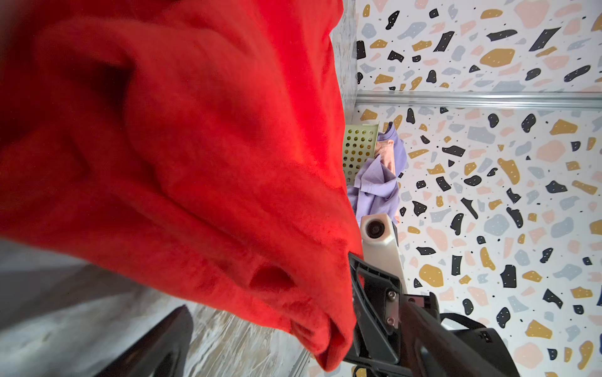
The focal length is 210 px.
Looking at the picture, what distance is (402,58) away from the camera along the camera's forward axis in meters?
0.563

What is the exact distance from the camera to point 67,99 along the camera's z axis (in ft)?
0.198

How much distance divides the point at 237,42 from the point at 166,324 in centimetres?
10.3

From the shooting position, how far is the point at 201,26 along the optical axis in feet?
0.234

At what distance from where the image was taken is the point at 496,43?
0.475m

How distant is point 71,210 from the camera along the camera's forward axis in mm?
66

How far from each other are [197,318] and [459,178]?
740 mm

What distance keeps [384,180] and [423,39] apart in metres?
0.347

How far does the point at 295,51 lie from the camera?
130mm

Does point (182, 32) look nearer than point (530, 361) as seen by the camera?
Yes

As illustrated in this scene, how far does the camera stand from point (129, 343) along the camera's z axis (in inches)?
3.66

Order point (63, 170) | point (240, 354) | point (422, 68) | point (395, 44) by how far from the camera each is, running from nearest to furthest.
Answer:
point (63, 170), point (240, 354), point (395, 44), point (422, 68)

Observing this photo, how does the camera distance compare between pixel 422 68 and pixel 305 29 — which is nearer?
pixel 305 29

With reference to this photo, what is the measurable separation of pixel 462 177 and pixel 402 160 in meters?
0.217

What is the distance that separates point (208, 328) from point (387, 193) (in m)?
0.374

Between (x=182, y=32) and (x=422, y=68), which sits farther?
(x=422, y=68)

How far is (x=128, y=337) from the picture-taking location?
3.63 inches

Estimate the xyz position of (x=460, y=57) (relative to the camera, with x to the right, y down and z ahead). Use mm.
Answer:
(406, -324, 526)

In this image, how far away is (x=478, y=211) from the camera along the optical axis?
60.0 centimetres

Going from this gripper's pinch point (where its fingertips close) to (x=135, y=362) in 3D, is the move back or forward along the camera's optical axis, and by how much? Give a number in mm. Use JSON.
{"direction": "back", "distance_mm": 29}

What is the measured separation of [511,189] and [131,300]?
83.1 cm

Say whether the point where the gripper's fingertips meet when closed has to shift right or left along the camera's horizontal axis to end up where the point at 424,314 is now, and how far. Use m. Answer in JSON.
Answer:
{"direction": "right", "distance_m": 0.049}

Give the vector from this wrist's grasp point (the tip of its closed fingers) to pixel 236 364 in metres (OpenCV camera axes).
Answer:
(-0.053, 0.088, 0.094)

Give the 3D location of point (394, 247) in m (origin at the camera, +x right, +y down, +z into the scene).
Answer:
(0.105, 0.051, 0.228)

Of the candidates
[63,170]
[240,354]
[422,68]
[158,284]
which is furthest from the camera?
[422,68]

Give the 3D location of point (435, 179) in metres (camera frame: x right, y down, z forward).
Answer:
(0.420, -0.048, 0.639)

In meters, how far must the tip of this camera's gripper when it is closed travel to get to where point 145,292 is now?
0.070
